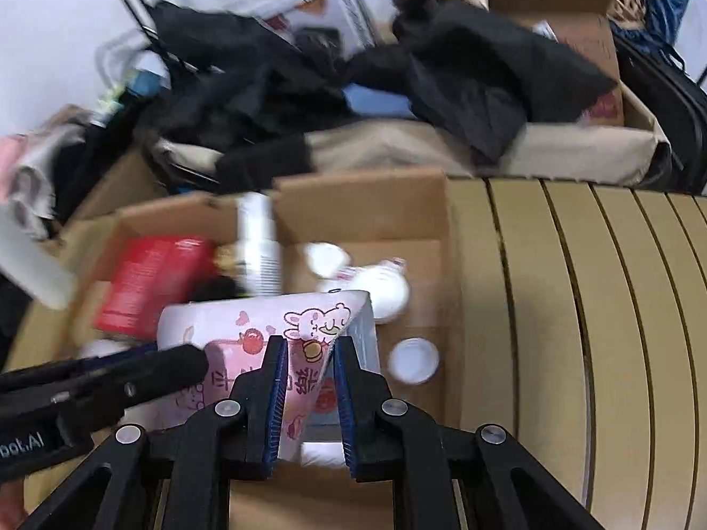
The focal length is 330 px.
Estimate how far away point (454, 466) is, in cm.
6.2
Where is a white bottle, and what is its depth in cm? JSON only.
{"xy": [257, 246], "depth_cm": 23.2}
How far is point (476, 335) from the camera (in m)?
0.196
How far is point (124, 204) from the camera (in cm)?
57.4
